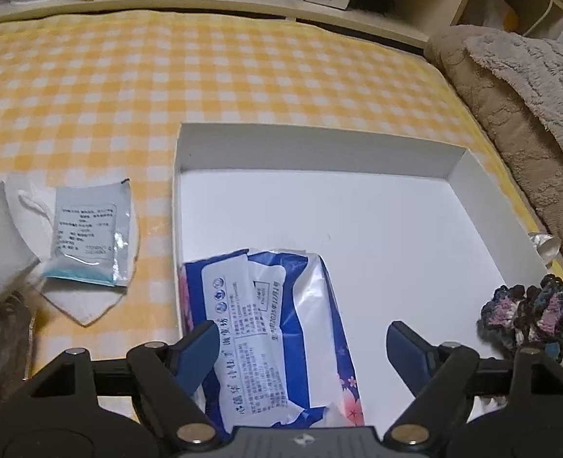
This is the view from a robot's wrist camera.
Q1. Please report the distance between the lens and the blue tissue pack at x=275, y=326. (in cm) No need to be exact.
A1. About 19 centimeters.

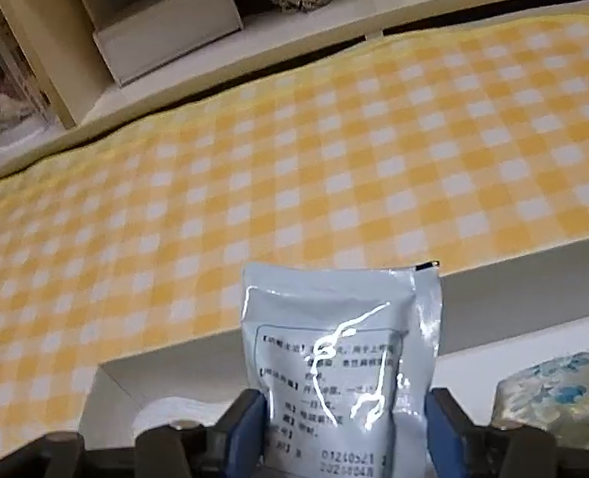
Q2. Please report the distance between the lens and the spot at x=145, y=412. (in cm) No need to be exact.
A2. About 31 centimeters.

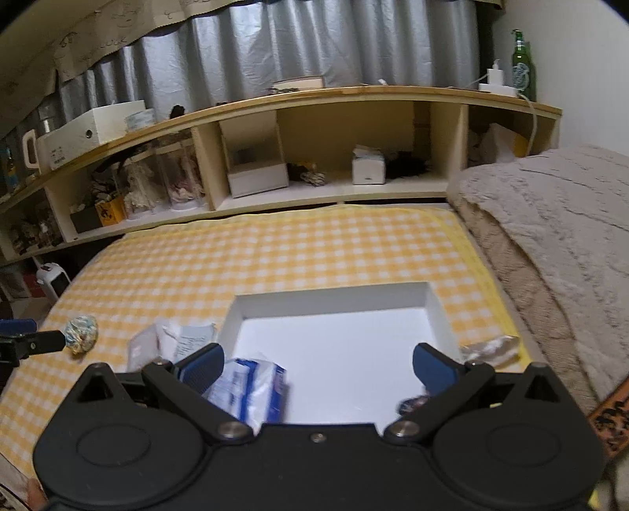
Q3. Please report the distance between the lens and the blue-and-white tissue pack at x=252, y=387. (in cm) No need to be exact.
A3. About 32 centimeters.

